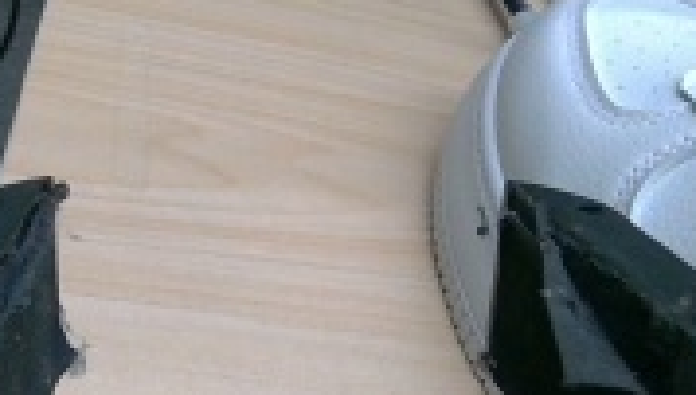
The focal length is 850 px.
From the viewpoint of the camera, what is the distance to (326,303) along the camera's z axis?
20.3cm

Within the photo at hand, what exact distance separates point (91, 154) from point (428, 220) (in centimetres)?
9.4

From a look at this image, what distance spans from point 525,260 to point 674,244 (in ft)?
0.28

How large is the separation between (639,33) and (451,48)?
0.11m

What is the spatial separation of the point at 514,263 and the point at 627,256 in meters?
0.01

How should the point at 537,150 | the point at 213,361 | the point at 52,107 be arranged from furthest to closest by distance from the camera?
the point at 52,107 → the point at 537,150 → the point at 213,361

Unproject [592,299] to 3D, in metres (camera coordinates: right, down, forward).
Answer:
(0.023, 0.010, 0.087)

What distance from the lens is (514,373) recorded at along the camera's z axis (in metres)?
0.10

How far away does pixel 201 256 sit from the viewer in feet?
0.66

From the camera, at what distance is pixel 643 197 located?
179mm

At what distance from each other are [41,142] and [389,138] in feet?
0.35

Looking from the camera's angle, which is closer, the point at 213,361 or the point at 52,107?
the point at 213,361

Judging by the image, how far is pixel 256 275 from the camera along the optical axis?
20.3cm

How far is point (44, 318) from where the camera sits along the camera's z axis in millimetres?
93

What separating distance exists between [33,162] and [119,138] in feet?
0.09

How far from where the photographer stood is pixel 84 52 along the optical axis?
9.96 inches

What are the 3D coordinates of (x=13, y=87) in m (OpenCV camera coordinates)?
(-0.517, -0.170, 1.253)

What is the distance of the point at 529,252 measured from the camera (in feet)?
0.31

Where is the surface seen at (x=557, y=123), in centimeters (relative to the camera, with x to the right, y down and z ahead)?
(4.7, -1.7, 20.7)

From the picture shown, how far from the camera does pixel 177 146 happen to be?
232mm

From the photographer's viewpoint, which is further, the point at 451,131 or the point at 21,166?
the point at 451,131

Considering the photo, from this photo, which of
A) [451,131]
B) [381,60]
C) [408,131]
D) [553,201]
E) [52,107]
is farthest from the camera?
[381,60]
